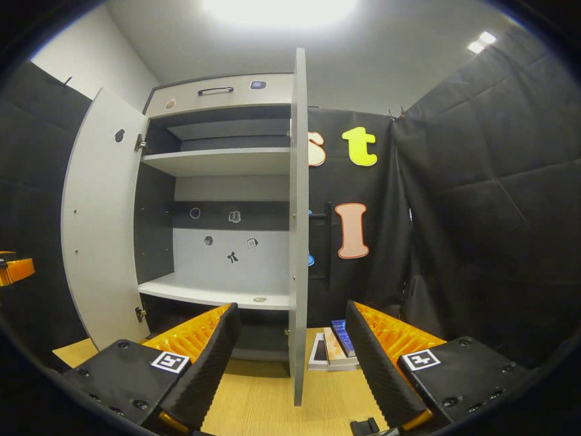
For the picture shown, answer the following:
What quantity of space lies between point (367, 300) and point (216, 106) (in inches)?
22.00

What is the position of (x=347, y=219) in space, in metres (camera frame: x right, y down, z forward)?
(0.138, 0.003, 0.514)

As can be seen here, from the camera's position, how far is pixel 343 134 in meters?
0.548

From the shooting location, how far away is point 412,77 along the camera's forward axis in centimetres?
64.2

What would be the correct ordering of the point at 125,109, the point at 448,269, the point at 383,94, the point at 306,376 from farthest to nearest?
the point at 383,94
the point at 448,269
the point at 306,376
the point at 125,109

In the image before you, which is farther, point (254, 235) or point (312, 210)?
point (312, 210)

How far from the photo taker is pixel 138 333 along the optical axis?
21.5cm

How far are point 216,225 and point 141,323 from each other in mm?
226

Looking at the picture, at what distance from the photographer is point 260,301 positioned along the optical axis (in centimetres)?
26.0

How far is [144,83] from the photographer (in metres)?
0.434

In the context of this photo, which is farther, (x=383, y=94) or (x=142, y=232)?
(x=383, y=94)

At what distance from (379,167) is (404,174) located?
0.073 m

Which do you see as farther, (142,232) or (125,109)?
(142,232)

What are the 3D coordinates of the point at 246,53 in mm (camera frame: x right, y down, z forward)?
(-138, -567, 476)

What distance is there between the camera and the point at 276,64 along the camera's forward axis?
0.540m

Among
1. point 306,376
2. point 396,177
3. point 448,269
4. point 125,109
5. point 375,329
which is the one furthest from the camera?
point 396,177

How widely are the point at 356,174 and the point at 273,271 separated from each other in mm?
353

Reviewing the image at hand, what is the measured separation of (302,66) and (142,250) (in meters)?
0.324

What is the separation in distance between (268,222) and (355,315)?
0.807 feet

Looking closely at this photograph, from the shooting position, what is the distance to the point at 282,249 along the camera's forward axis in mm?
340

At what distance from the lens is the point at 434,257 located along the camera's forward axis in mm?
395

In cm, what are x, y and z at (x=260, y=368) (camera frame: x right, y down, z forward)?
(-4.9, 28.1, 27.7)

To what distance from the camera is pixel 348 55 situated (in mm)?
556
